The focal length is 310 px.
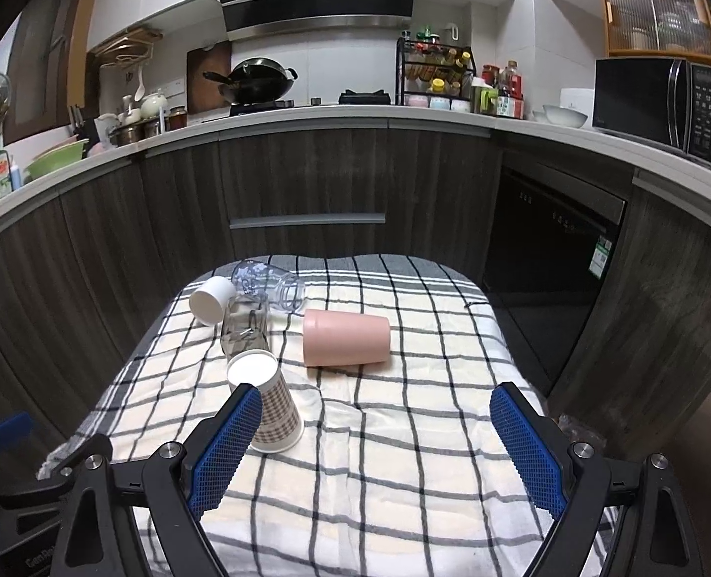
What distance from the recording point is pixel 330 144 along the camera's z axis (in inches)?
37.19

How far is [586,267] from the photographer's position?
1.728 feet

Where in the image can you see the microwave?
(658, 102)

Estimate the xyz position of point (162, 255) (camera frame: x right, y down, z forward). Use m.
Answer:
(-0.847, -0.151, 1.148)

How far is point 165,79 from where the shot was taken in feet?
3.810

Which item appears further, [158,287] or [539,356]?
[158,287]

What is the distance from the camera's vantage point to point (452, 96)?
43.09 inches

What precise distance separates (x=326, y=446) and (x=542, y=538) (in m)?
0.240

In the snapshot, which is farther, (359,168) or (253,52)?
(253,52)

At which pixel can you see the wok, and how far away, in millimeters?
[259, 84], 979 millimeters

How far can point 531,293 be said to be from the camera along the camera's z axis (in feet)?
2.573

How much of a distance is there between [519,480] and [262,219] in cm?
108.9

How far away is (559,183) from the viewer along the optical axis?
1.984 feet

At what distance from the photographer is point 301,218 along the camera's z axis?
3.560ft

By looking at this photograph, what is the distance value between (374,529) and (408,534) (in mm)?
31

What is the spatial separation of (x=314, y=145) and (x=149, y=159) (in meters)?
0.674

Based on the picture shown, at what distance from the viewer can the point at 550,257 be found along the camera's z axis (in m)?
0.679

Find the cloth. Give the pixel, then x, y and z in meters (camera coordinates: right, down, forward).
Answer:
(396, 408), at (0.045, 0.134, 0.323)

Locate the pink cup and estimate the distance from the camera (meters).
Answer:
(347, 336), 0.363 meters

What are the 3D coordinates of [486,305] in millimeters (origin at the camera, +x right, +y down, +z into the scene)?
(229, 29, 504)

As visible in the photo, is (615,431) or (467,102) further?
(467,102)

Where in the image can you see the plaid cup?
[267,408]
